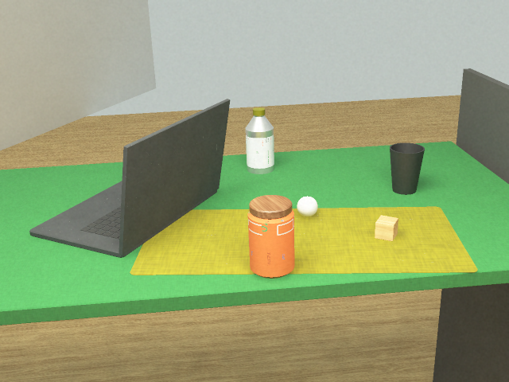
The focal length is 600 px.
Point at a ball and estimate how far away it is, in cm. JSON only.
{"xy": [307, 206], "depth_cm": 122.0}
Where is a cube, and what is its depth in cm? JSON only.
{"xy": [386, 228], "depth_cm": 112.6}
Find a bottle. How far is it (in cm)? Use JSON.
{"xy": [259, 144], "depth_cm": 145.9}
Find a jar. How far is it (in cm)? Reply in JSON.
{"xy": [271, 236], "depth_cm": 98.5}
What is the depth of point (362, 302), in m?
2.556
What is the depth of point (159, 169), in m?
1.121
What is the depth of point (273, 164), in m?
1.505
